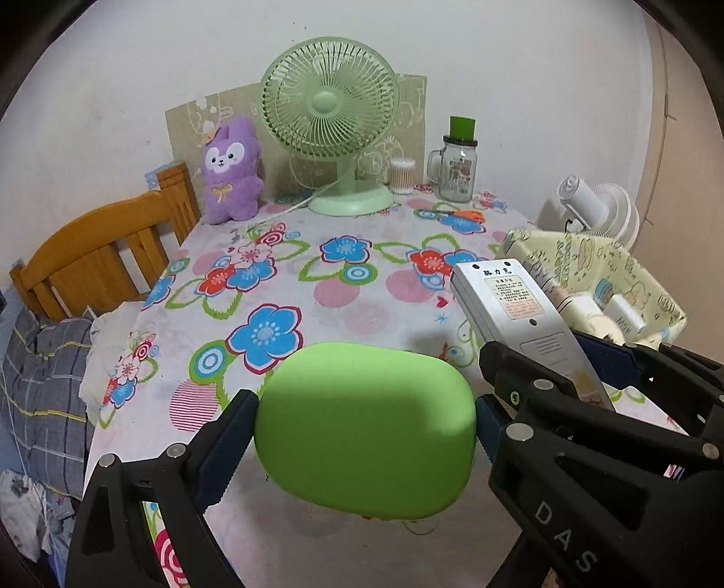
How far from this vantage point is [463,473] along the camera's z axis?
89mm

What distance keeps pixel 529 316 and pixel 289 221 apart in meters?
0.458

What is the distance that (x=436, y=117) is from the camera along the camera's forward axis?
0.523 metres

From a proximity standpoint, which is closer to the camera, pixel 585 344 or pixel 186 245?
pixel 585 344

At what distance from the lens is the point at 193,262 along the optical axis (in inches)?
15.68

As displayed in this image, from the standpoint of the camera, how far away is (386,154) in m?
0.575

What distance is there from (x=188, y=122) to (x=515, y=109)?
31.73 inches

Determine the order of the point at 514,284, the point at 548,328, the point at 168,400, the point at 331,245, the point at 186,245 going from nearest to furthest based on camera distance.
the point at 548,328 < the point at 514,284 < the point at 168,400 < the point at 331,245 < the point at 186,245

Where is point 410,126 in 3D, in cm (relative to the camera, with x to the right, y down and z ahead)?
(10.5, -44.2, 53.4)

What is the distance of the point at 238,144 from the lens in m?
0.435

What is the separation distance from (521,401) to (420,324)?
0.204m

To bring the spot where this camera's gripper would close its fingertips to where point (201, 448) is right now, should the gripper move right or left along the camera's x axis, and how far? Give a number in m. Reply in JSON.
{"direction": "left", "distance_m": 0.051}

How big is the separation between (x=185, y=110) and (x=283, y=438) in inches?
26.87

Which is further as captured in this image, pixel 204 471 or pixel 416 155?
pixel 416 155

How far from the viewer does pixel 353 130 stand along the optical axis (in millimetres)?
349

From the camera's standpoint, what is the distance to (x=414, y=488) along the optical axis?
8.7 cm

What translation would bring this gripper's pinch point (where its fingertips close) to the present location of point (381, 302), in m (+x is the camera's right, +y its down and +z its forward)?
(0.019, -0.050, 0.178)

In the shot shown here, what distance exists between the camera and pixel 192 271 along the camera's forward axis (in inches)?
14.92

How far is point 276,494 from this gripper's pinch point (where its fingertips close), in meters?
0.118

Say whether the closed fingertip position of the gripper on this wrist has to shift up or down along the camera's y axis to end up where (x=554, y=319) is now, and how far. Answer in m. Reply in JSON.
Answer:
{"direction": "up", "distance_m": 0.033}

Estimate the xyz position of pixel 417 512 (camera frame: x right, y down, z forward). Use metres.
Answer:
(0.019, 0.073, 0.083)

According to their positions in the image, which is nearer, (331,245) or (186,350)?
(186,350)

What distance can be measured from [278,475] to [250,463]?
118 millimetres

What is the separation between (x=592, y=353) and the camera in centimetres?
10.1

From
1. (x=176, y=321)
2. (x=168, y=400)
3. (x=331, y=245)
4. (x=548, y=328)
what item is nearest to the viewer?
(x=548, y=328)

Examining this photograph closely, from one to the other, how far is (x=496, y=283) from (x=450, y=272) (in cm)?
22.0

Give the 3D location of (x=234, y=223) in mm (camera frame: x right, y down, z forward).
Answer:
(-265, -189, 499)
